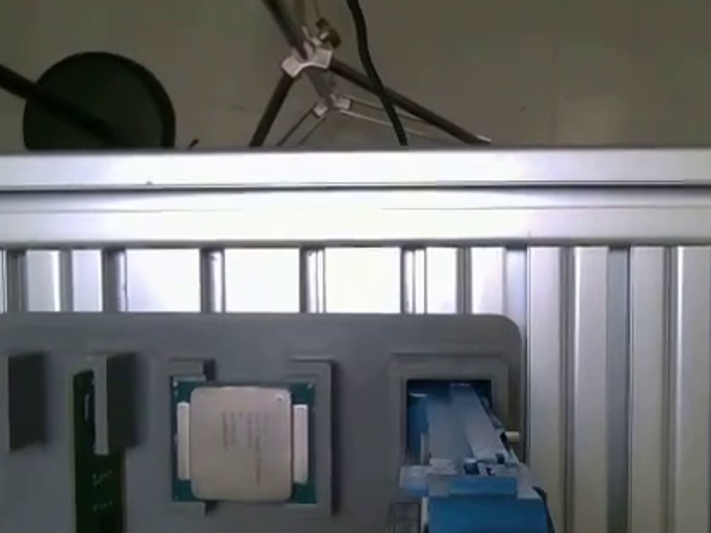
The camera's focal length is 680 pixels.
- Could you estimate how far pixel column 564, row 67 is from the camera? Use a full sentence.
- The camera's distance to pixel column 564, row 67 comes out to 1058 mm.
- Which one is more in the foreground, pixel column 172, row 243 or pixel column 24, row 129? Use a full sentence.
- Of pixel column 172, row 243 and pixel column 24, row 129, the shallower in depth is pixel column 172, row 243.
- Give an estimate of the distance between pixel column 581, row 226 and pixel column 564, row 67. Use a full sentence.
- The real-world distance between pixel column 581, row 226 and pixel column 564, row 67 is approximately 881 mm.
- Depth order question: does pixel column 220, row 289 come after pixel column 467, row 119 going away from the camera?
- No.
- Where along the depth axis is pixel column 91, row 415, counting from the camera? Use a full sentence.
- The scene depth at pixel column 91, row 415 is 243 mm.
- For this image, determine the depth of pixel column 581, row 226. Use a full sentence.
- In camera coordinates, pixel column 581, row 226 has a depth of 260 mm.
